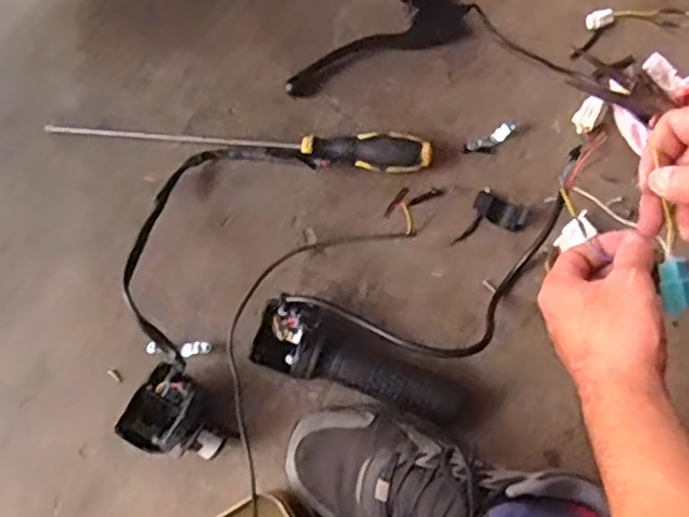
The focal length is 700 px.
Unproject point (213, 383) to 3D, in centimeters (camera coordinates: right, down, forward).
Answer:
(-10.5, 10.0, 56.2)

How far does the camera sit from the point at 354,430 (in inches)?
19.73

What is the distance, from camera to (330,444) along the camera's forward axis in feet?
1.647

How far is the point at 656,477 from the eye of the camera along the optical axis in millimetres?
300

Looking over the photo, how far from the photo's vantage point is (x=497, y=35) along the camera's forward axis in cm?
65.6

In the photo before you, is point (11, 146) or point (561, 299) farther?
point (11, 146)

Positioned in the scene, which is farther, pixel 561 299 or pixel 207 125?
pixel 207 125

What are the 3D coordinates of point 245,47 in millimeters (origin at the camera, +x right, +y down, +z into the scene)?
(-93, -198, 658)

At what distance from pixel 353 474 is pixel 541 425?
6.33 inches

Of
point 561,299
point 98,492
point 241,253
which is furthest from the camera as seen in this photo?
point 241,253

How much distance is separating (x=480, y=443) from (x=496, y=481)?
0.109m

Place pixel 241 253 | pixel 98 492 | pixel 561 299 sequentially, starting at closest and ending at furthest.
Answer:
pixel 561 299
pixel 98 492
pixel 241 253

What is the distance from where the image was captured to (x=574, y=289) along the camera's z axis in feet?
1.372

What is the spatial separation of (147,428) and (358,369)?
16.4 cm

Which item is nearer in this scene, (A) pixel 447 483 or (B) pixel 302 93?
(A) pixel 447 483

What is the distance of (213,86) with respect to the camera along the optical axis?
650 mm

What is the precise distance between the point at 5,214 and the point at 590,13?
57.1 centimetres

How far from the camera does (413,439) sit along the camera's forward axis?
489 mm

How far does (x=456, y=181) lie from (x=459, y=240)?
0.056m

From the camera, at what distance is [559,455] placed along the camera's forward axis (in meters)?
0.541

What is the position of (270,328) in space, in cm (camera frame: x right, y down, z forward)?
(-5.9, 5.6, 56.1)

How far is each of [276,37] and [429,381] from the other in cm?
35.4

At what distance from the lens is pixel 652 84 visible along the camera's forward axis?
0.622 meters
